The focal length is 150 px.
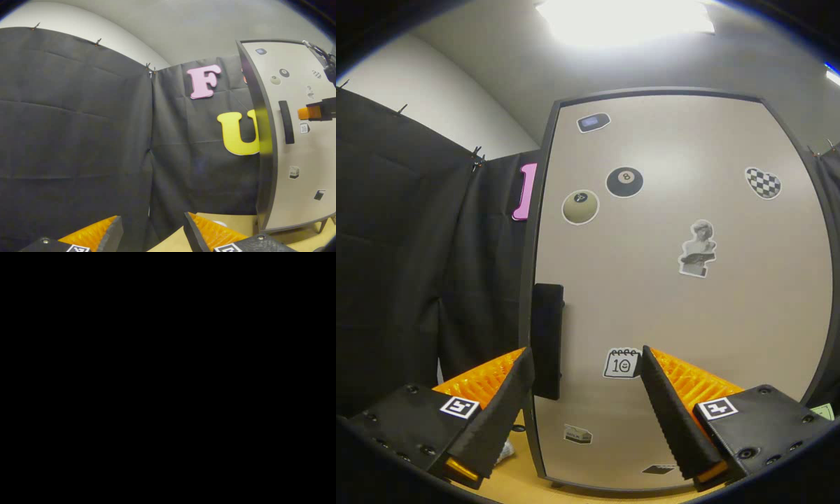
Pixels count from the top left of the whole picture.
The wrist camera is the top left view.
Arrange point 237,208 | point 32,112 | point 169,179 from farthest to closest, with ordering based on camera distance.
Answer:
point 169,179 → point 237,208 → point 32,112

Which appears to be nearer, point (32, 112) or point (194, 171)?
point (32, 112)

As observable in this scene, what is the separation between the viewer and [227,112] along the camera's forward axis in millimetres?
753

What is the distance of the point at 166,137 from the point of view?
924 mm

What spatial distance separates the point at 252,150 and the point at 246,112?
0.225m

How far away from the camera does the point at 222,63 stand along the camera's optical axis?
32.56 inches

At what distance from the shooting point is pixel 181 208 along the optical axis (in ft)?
2.417

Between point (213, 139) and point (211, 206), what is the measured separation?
42.2cm

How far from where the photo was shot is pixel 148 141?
1003 mm

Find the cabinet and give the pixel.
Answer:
[263, 159]

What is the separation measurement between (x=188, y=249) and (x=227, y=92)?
2.804 feet

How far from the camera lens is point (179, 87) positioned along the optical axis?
95.4 cm

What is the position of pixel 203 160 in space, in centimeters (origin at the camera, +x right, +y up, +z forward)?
(19.5, -20.8, 75.5)

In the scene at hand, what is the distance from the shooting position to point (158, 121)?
985 mm

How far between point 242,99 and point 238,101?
1.13 inches

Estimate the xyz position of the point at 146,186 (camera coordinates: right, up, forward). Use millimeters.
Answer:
(-138, -462, 895)

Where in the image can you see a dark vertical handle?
(287,122)

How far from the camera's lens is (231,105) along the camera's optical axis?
2.472ft

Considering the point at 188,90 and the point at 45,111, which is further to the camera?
the point at 188,90
